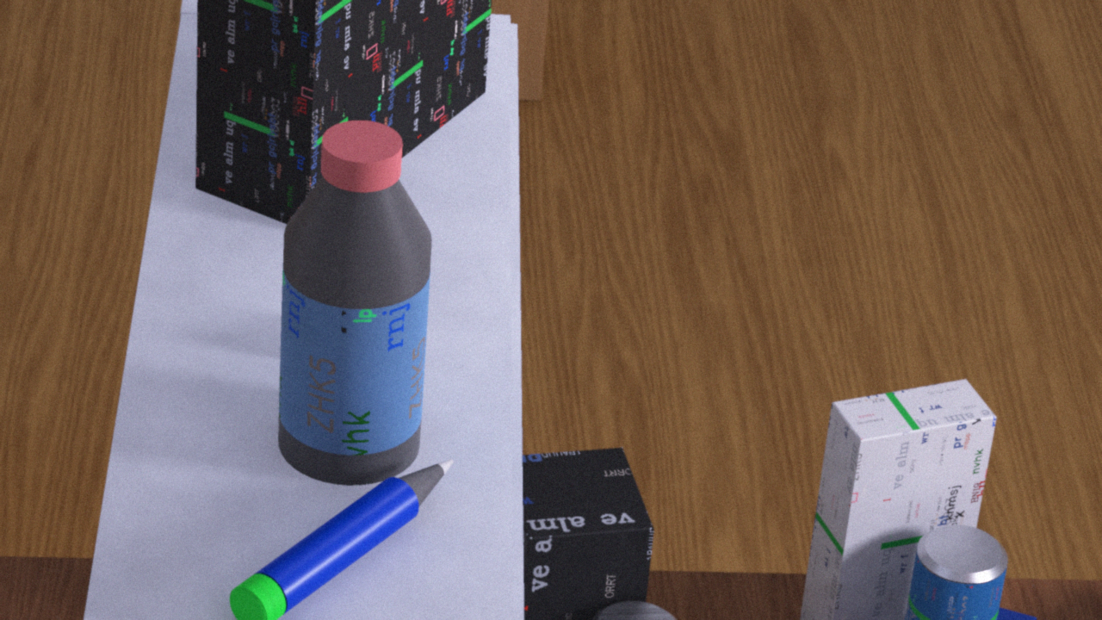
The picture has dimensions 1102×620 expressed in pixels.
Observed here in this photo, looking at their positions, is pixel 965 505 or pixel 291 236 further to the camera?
pixel 965 505

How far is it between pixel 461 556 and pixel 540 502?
0.589 meters

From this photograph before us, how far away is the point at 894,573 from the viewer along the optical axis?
195.3 cm

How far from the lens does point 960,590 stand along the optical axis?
1877 mm

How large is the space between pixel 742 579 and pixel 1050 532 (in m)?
1.362

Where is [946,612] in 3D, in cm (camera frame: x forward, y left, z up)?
(188.8, -23.0, -17.6)

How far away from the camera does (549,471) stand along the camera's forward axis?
1.850 m

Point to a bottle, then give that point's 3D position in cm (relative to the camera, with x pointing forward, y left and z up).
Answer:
(354, 314), at (122.4, 7.4, -0.2)

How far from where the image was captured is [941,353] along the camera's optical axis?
362.5 centimetres

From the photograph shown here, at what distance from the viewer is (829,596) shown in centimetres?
195.6

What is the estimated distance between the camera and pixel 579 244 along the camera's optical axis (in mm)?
3754

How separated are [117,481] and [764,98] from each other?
284.9 centimetres

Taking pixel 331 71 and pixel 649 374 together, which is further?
pixel 649 374

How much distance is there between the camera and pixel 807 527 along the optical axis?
3.349m

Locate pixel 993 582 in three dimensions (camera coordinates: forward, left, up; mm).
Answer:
(1880, -256, -158)

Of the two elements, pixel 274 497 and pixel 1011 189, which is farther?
pixel 1011 189

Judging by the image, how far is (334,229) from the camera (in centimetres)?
121.4

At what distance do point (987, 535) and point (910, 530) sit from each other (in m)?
0.052
